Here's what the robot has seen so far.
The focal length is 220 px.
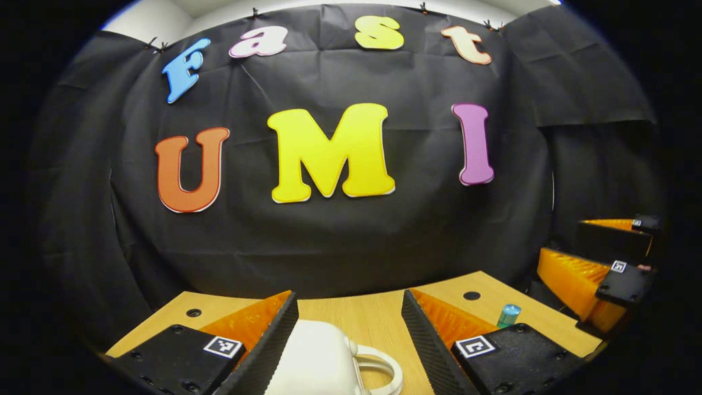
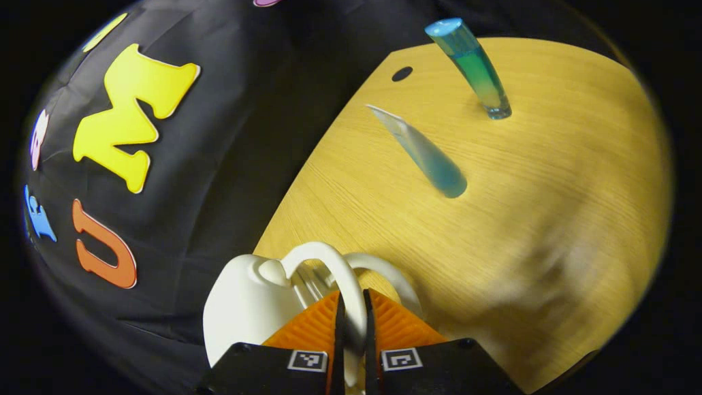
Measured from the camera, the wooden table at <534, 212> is 12.1 centimetres away.
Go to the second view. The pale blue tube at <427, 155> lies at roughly 13.5 centimetres from the camera.
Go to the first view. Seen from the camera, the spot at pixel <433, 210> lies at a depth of 57.1 centimetres.
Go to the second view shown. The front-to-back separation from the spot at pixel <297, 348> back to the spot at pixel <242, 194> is 36.0 centimetres.
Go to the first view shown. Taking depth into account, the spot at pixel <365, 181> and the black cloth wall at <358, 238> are 16.8 centimetres apart.
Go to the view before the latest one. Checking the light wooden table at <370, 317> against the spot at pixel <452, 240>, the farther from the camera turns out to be the spot at pixel <452, 240>.
